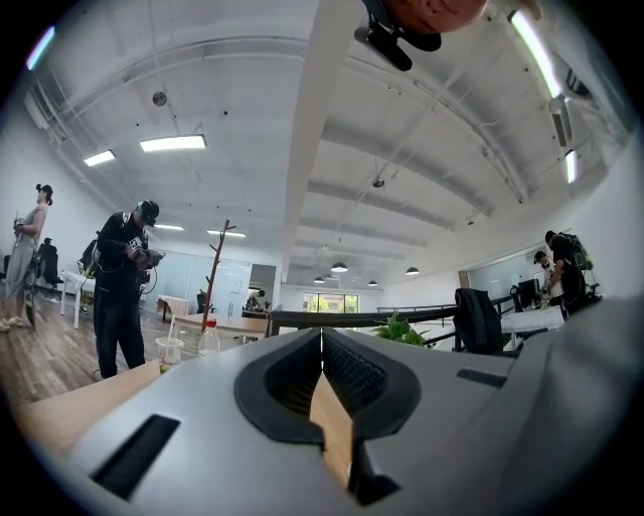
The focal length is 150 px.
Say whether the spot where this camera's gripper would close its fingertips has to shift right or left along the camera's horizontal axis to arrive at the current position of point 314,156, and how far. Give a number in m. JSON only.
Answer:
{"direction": "left", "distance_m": 0.065}

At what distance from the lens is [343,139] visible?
2.183 m

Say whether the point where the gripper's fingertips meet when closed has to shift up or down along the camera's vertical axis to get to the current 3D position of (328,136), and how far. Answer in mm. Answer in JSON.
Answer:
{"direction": "up", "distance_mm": 2020}

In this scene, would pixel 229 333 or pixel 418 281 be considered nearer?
pixel 229 333

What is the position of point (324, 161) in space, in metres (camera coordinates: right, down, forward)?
(0.060, -1.950, 2.846)

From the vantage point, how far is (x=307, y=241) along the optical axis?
238.32 inches

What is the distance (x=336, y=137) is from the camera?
84.83 inches

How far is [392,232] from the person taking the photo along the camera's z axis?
5.421 meters

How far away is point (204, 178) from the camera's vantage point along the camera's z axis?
9.894 ft

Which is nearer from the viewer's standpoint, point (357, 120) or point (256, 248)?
point (357, 120)

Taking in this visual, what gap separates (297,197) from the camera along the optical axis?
1595 mm

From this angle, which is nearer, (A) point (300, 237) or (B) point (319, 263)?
(A) point (300, 237)

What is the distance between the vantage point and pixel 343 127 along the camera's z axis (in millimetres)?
2058

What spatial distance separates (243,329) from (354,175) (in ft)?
11.448

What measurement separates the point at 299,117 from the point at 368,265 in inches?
283.10

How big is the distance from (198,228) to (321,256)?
5.253m

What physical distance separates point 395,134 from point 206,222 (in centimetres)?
643.3

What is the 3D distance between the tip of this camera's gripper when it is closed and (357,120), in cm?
291.0

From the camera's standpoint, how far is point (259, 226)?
5319mm

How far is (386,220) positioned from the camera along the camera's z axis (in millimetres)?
4676

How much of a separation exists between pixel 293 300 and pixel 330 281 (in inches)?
71.07

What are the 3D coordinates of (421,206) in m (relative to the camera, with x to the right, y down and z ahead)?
(2.917, -1.473, 3.889)

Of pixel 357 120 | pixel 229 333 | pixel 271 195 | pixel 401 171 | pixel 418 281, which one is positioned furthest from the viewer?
pixel 418 281

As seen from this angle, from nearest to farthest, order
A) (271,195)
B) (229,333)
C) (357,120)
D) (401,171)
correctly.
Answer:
(229,333) → (357,120) → (401,171) → (271,195)

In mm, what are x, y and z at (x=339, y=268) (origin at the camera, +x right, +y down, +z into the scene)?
(575, 394, 4822)

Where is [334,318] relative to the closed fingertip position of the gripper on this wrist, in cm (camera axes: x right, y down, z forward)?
(6.5, 30.1, 71.1)

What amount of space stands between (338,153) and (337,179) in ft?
2.346
